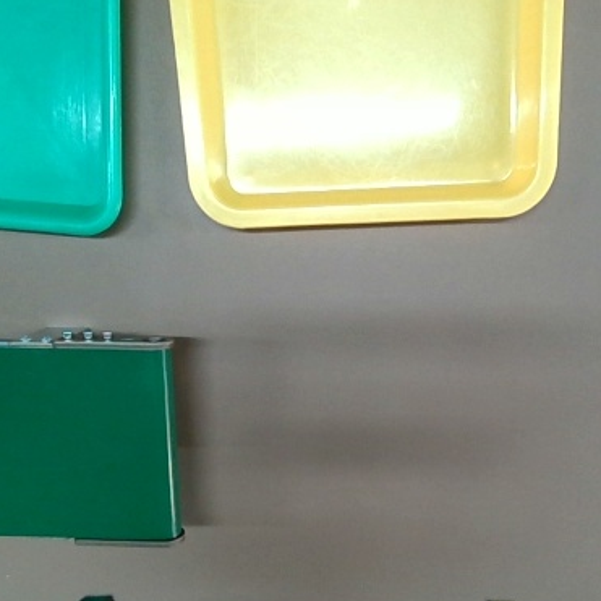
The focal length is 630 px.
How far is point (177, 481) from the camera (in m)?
0.48
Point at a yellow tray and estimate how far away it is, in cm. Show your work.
Position in the image: (334, 109)
Edges: (183, 112), (558, 112)
Span in pixels = 558 - 183 = 375 px
Physical span: about 26.3 cm
Distance from the camera = focal length * physical span / span in pixels = 630 * 26.3 / 375 = 44.2 cm
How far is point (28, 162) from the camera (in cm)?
47.3
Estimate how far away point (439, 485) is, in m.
0.54
